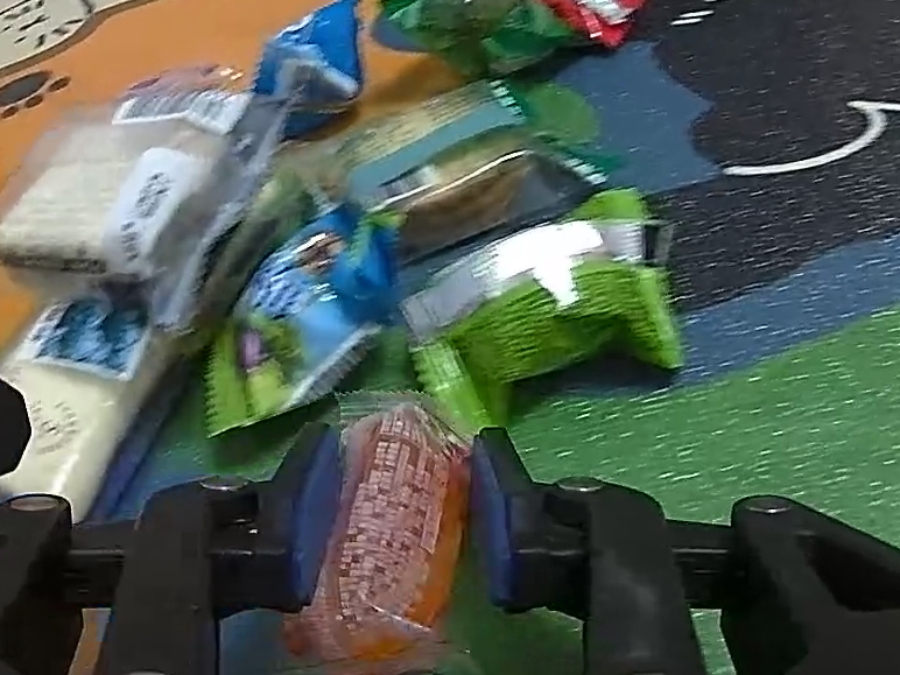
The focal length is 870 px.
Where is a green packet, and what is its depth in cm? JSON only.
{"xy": [541, 300], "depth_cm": 17.7}
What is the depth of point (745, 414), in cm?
17.2
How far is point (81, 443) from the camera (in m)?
0.178
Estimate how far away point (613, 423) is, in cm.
17.9
